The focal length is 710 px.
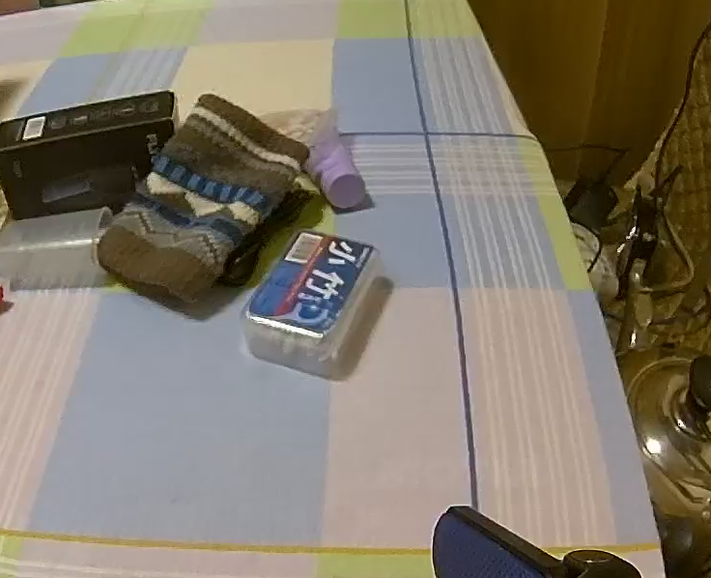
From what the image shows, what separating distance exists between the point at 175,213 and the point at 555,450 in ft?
0.90

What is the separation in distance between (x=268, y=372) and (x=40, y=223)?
0.643 feet

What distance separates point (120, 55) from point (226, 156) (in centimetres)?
30.5

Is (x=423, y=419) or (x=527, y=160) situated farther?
(x=527, y=160)

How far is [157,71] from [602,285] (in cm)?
58.5

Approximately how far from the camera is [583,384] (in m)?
0.40

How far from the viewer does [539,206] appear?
51.1 centimetres

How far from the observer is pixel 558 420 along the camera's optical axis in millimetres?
376

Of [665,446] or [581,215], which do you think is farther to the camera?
[581,215]

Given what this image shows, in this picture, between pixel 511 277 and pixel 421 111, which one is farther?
pixel 421 111

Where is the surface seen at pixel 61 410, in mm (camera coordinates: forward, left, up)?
(374, 162, -67)

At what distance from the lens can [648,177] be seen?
1.05 m

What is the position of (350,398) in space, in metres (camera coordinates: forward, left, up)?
(0.386, 0.002, -0.058)

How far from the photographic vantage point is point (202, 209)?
17.90 inches

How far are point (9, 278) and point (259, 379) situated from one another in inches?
7.77

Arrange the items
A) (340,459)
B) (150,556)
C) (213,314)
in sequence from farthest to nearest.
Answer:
(213,314) → (340,459) → (150,556)

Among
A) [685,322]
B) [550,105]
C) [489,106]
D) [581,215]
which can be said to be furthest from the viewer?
[550,105]

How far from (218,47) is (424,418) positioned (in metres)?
0.46

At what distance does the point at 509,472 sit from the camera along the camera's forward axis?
354mm

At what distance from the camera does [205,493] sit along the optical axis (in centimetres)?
34.1

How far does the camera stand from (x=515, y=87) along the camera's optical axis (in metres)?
1.06

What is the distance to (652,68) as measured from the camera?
3.419ft

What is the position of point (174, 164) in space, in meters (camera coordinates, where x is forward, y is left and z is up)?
(0.453, 0.115, 0.081)
